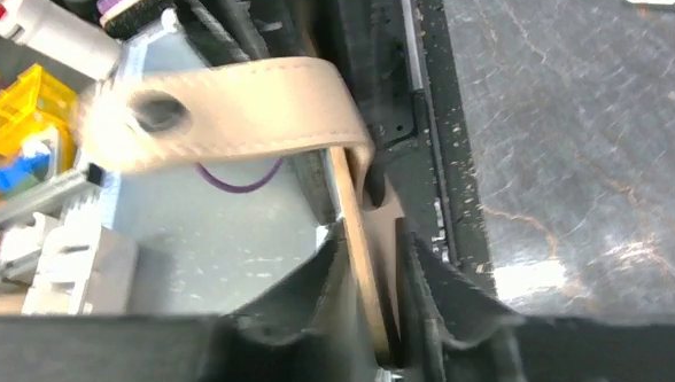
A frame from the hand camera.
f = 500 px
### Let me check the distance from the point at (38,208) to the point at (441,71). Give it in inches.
25.7

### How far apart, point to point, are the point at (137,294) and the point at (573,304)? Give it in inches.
19.1

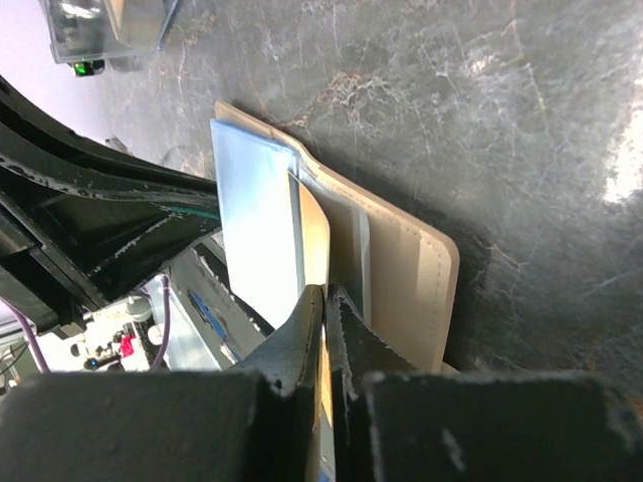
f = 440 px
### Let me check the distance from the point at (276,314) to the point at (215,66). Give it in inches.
4.9

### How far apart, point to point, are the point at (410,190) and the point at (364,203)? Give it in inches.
0.7

